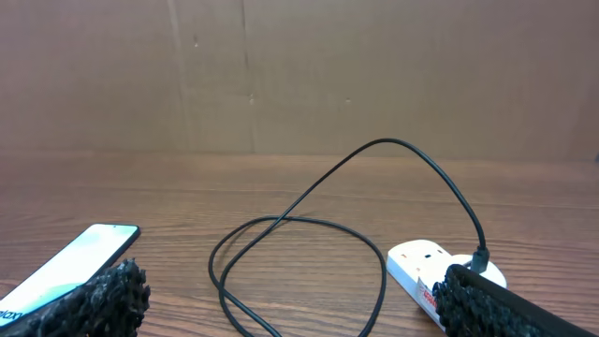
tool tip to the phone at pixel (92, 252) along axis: 22.1 cm.
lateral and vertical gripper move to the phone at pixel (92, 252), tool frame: 25.4 cm to the left / 17.8 cm down.
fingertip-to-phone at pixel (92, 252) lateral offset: 25.4 cm to the left.
